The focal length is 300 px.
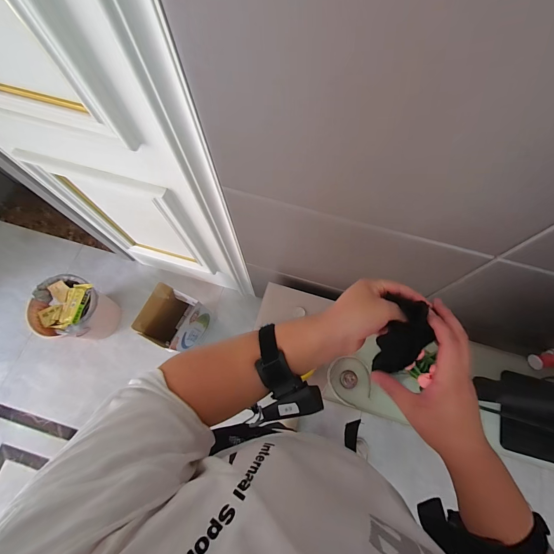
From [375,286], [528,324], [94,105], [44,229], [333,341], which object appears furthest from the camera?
[44,229]

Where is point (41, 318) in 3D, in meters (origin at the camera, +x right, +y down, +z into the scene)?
(-0.930, 0.162, 1.253)

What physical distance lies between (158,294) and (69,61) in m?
0.818

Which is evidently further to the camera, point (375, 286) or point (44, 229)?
point (44, 229)

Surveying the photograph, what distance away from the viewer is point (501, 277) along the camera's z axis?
1.008 meters

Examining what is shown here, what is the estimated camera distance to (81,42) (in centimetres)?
41.9

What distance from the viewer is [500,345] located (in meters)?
1.024

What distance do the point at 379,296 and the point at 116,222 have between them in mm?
1026

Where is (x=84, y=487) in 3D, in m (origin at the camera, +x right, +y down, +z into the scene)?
(-0.133, 0.146, 0.221)

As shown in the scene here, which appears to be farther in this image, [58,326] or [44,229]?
[44,229]

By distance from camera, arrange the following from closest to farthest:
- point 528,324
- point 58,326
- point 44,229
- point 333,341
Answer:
1. point 333,341
2. point 528,324
3. point 58,326
4. point 44,229

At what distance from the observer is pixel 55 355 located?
4.660 feet

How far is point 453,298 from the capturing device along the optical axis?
3.569 feet

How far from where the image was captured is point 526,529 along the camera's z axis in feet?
0.963

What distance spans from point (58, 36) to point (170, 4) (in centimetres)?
17.4

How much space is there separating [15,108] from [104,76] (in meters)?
0.349

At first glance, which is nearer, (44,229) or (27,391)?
(27,391)

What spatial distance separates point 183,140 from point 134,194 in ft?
1.827

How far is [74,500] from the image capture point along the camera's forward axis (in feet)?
0.700

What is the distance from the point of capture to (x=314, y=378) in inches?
38.18

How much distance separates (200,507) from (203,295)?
133.0cm

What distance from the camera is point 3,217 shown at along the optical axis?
1.677m

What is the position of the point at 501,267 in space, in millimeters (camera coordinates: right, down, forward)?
(780, -32, 1002)
